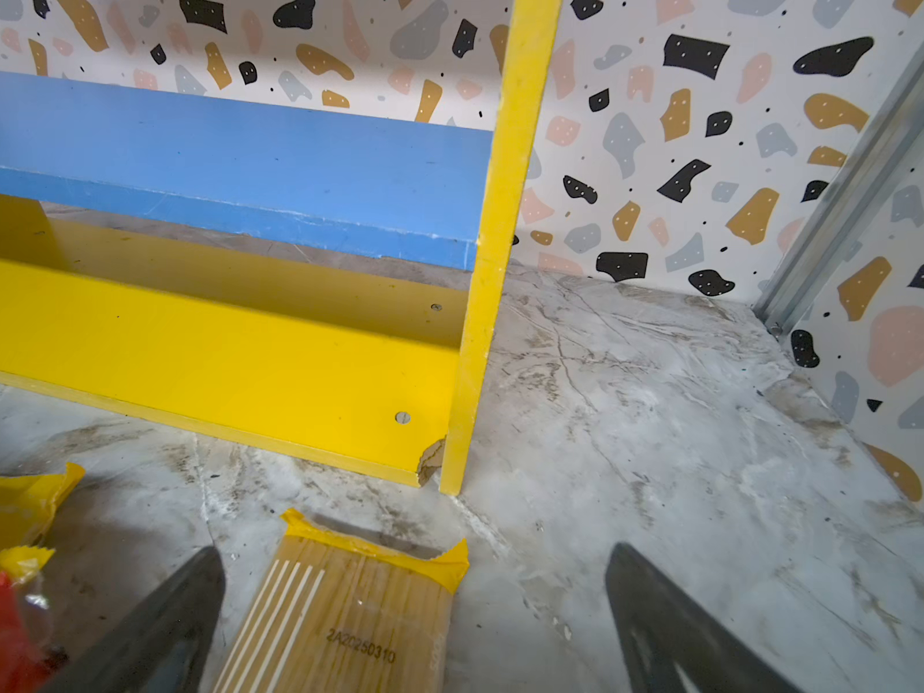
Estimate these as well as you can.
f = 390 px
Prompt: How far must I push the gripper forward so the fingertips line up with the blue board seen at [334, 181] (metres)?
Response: It's 0.125 m.

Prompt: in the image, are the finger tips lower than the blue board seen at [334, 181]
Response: Yes.

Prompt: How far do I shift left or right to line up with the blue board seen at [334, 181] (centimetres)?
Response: For the blue board seen at [334, 181]: 3.4 cm left.

